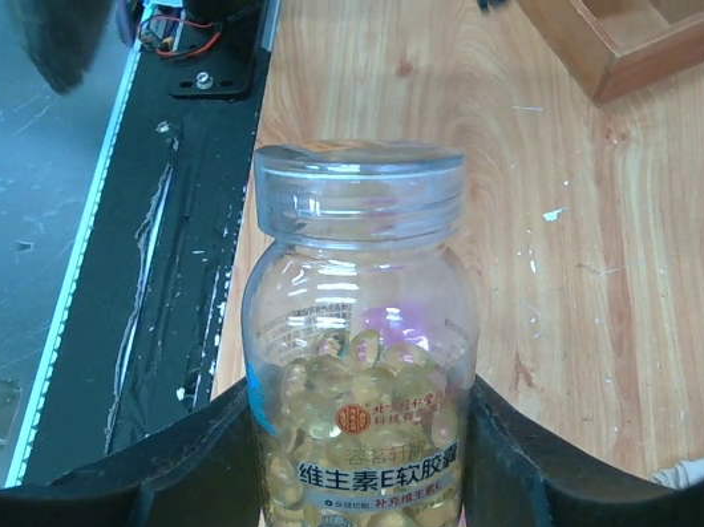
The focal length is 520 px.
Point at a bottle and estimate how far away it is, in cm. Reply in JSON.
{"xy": [360, 317], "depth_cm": 9.2}
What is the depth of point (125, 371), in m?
0.351
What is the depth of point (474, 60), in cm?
41.3
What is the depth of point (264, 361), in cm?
9.9
